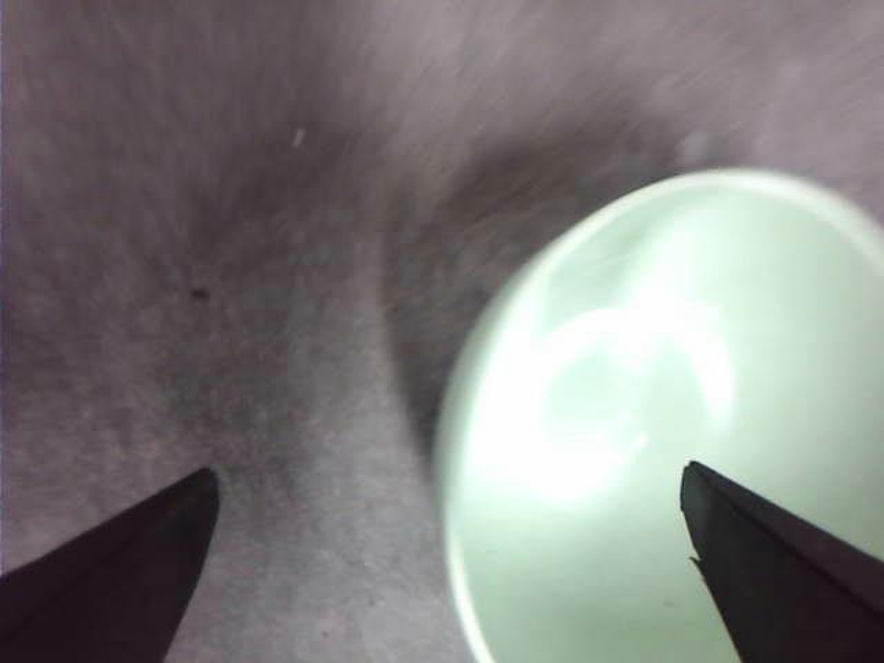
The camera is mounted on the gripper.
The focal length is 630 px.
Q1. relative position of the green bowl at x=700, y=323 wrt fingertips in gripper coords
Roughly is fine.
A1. 0.07 m to the right; 0.01 m up; 0.08 m forward.

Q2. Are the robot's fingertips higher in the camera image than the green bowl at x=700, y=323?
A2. No.

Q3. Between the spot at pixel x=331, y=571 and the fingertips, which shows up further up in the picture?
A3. The fingertips.

